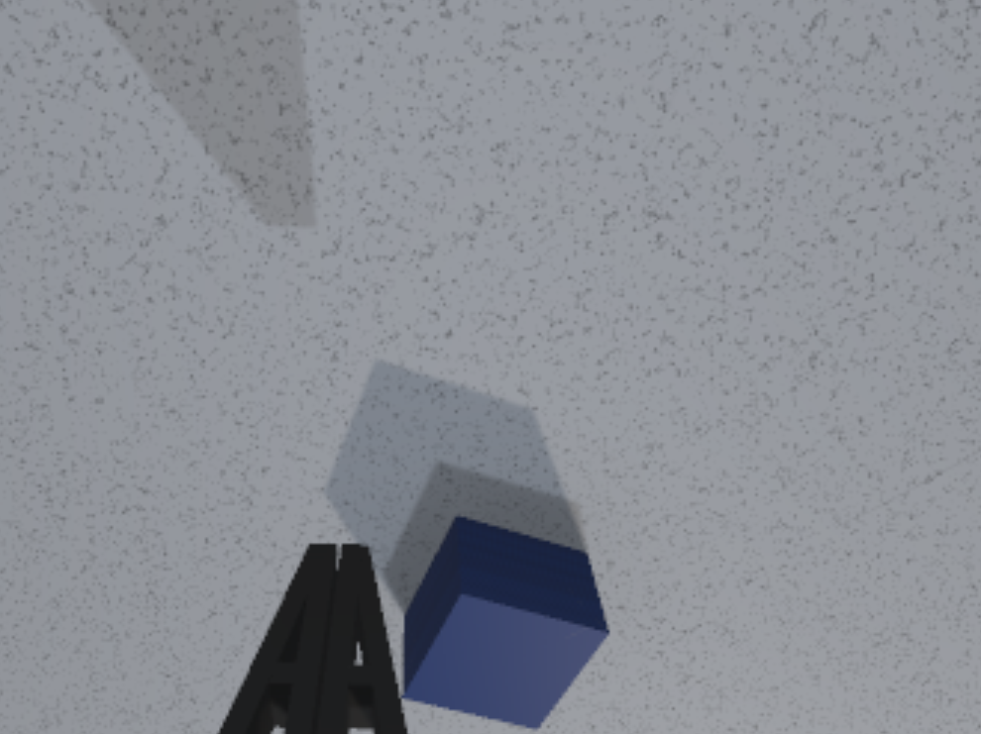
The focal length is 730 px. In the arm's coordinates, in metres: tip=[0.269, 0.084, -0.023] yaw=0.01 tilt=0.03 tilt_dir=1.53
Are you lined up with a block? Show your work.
Block: pixel (500, 625)
Where the gripper would land: (363, 381)
Error right in the image ≈ 0.033 m
Error up in the image ≈ -0.048 m
Image right, in the arm's axes = (cos(yaw), sin(yaw)) = (cos(0.01), sin(0.01)) = (1.000, 0.010)
Image up, in the arm's axes = (-sin(yaw), cos(yaw)) = (-0.010, 1.000)
Move = error right * image right + error up * image up = 0.033 * (1.000, 0.010) + (-0.048) * (-0.010, 1.000) = (0.033, -0.048) m
New position = tip + move = (0.269, 0.084) + (0.033, -0.048) = (0.302, 0.036) m
Length of the move = sqrt(0.033^2 + (-0.048)^2) = 0.058 m
Lined up (within 0.02 m)? 0.058 >= 0.02, so no
